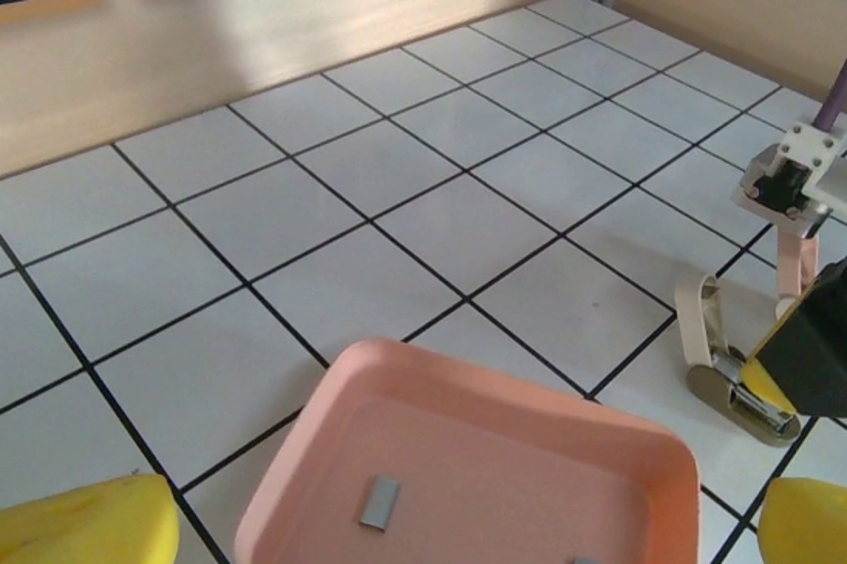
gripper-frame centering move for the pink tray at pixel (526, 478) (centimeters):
3 to the right and 16 down
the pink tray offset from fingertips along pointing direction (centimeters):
17
